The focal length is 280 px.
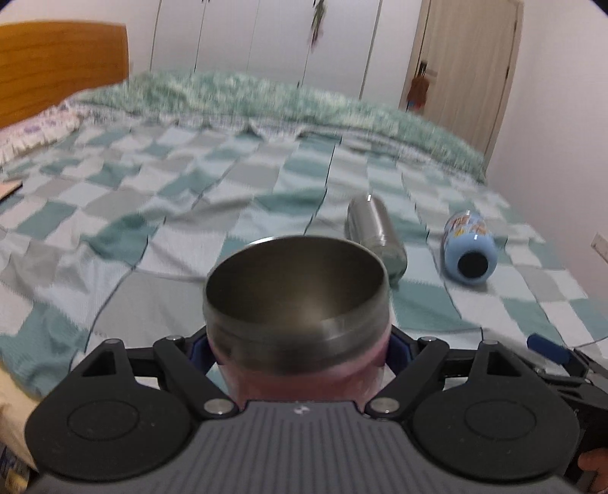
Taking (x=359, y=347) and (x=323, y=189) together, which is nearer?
(x=359, y=347)

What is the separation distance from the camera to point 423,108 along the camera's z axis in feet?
5.91

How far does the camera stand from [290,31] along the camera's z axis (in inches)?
61.68

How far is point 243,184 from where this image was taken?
19.23 inches

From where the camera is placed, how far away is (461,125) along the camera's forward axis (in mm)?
1827

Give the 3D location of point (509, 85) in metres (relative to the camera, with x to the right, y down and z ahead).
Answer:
(1.698, -1.375, 1.550)

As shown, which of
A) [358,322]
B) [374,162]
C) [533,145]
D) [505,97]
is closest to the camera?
[358,322]

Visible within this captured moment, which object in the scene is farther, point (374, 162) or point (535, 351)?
point (374, 162)

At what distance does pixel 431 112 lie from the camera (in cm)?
180.9

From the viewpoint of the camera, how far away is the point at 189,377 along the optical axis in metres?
0.07

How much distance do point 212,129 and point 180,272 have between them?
0.67m

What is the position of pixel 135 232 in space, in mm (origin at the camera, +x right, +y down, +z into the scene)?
(-212, -26, 316)

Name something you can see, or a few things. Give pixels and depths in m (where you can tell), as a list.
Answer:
- steel bottle [374,236]: 0.316 m
- pink cup [300,323]

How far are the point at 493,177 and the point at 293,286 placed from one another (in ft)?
8.12

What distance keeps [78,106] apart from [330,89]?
1.63m

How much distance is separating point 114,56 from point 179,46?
0.62 metres

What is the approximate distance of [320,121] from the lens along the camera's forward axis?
2.872 ft

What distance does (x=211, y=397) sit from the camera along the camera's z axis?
0.208 feet
